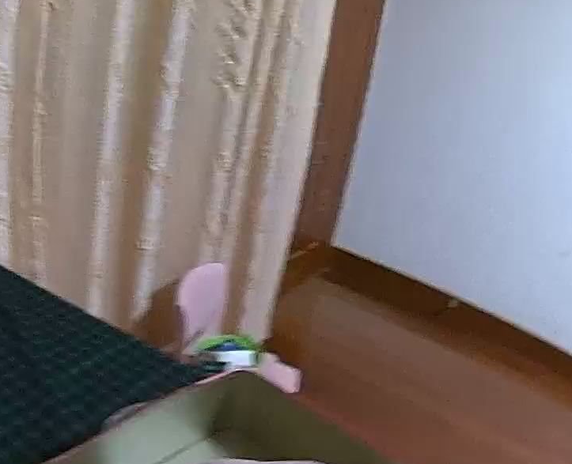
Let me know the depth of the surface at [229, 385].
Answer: 1.0 feet.
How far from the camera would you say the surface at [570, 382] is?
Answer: 7.6 feet.
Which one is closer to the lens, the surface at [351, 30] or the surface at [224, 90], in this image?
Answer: The surface at [224, 90].
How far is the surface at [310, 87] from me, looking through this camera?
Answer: 4.7 feet.
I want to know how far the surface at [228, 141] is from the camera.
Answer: 3.8 feet.
